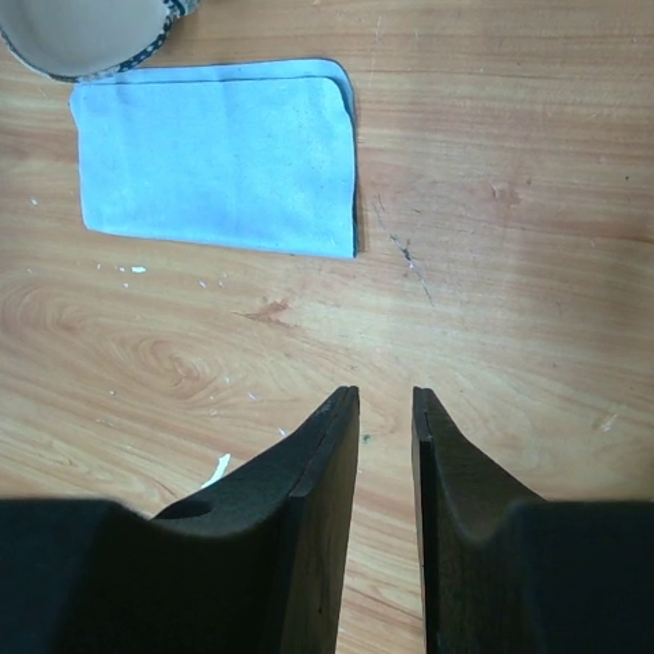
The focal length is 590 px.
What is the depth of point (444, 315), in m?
0.21
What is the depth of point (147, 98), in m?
0.23
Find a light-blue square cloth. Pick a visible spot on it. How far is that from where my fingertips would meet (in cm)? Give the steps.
Where the fingertips would meet: pixel (383, 401), depth ≈ 14.9 cm
Light-blue square cloth: pixel (218, 143), depth ≈ 22.8 cm
Ahead = object depth - fingertip depth = 22.8 - 14.9 = 7.9 cm
Right of the fingertips ≈ -6.7 cm
Down from the fingertips ≈ -9.0 cm
Straight-line distance = √(ahead² + right² + down²) = √(7.9² + (-6.7)² + (-9.0)²) = 13.7 cm
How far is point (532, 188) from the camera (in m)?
0.18
